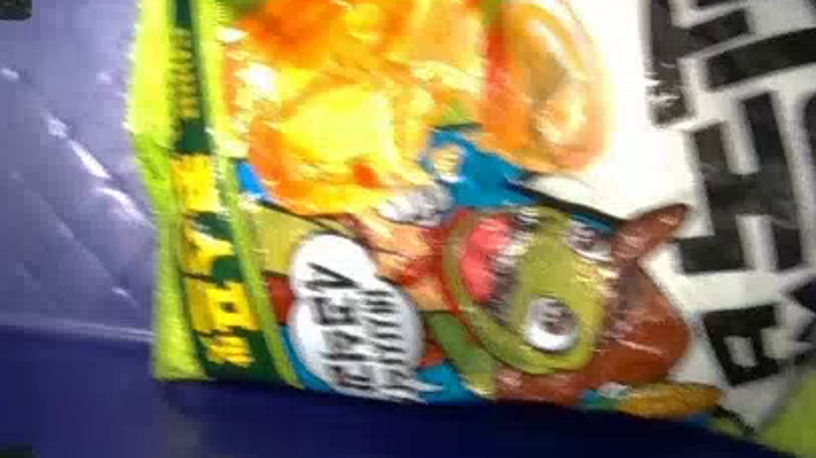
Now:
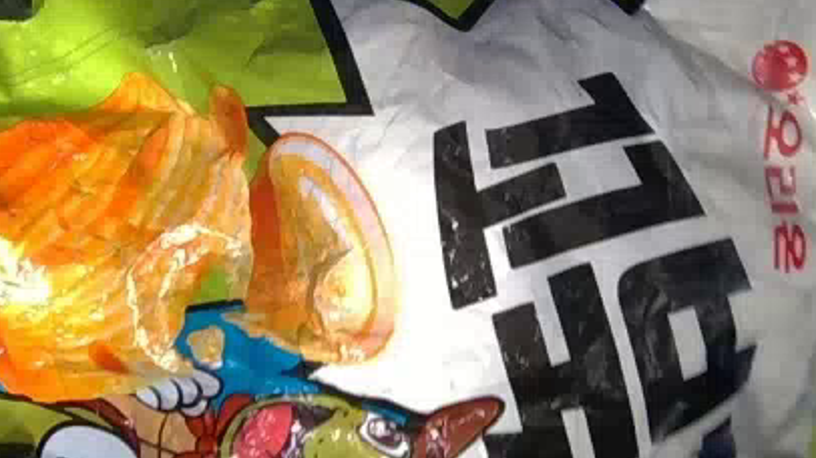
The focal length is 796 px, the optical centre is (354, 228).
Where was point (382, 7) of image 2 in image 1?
out of view
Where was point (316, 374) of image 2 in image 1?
[535, 184]
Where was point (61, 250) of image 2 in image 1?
[333, 78]
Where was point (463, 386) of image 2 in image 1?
[658, 194]
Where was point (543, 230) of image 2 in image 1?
[737, 61]
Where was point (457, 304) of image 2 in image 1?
[658, 123]
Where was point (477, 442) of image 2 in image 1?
[666, 246]
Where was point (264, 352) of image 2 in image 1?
[493, 166]
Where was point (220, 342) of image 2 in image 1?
[457, 158]
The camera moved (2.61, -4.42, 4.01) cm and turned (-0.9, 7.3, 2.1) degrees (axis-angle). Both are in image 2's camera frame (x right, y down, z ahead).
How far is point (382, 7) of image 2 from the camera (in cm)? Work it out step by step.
Same point in image 1: out of view, so can't triangulate
Estimated depth ≈ 15.5 cm
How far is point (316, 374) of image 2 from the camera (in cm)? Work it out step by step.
Same point in image 1: (535, 184)
Lens distortion: small
Without the rotation = (535, 184) rotated by (0.9, -7.3, -2.1) degrees = (429, 168)
Disparity in y = 168 - 374 = -206 px
Pixels from centre = 168 - 228 = -60 px
Depth = (focal length × move down - pixels from centre × move ahead) / disparity = (796 × (-4.42) - (-60) × 4.01) / (-206) = (-3518.32 - (-240.6)) / (-206) = -3277.72 / (-206) = 15.9 cm
